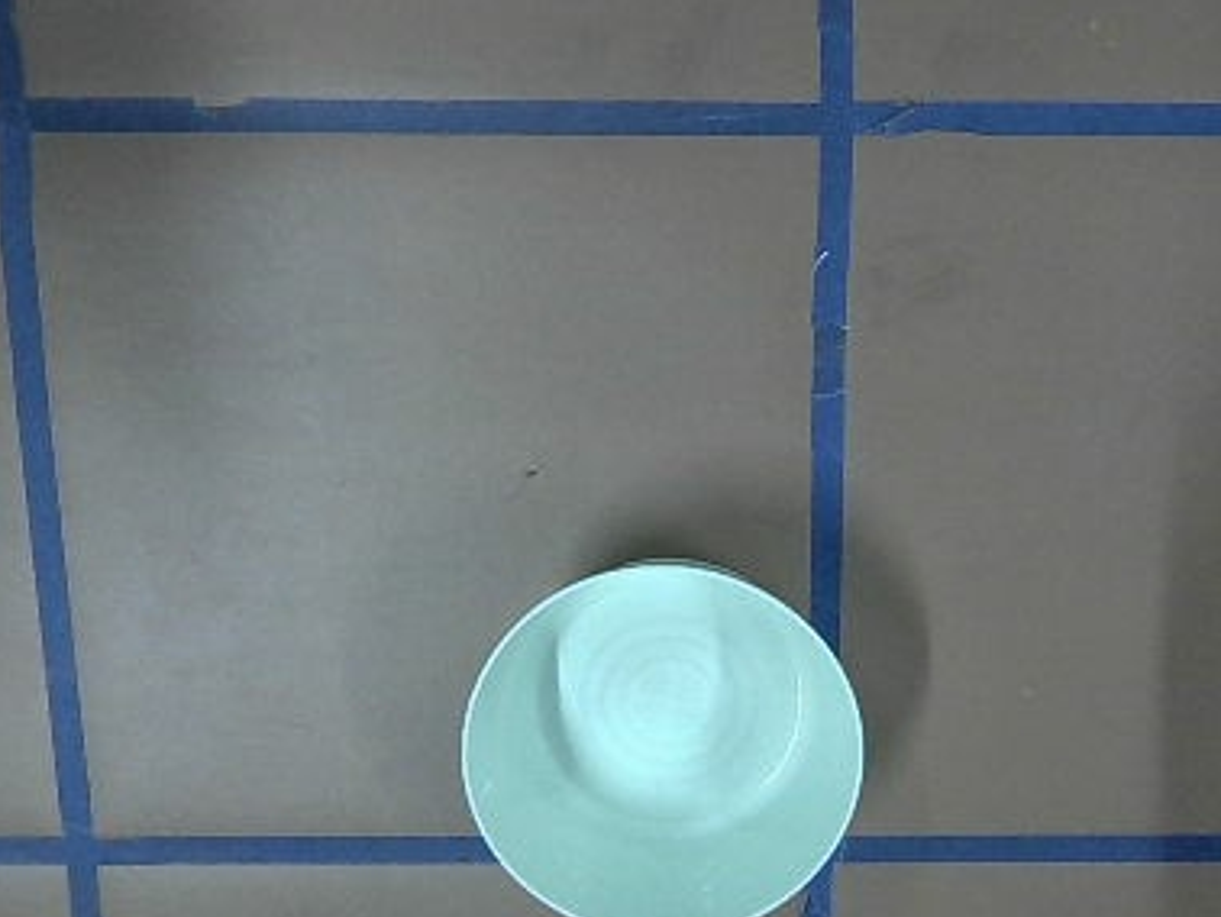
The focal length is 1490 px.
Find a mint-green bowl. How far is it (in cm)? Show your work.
Position in the image: (663, 724)
Opposite edges: (526, 616), (800, 890)
Span in the image = √((800 - 526)² + (890 - 616)²) = 387 px
Real span ≈ 11.7 cm
Distance = focal length · real span / span in the image = 1490 · 11.7 / 387 = 45.0 cm
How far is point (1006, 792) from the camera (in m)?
0.49
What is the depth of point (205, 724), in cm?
48.0
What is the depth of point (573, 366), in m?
0.46
